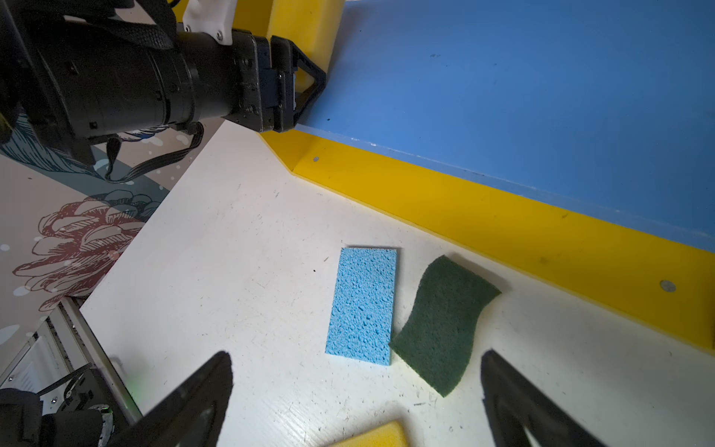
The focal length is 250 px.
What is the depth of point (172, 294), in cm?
42.1
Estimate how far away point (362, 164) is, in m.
0.390
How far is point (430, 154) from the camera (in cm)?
19.7
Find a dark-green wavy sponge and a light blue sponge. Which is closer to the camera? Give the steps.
Dark-green wavy sponge: pixel (444, 320), depth ≈ 25.2 cm
Light blue sponge: pixel (363, 305), depth ≈ 29.4 cm
Compare the depths: 25.2 < 29.4
Closer to the camera: dark-green wavy sponge
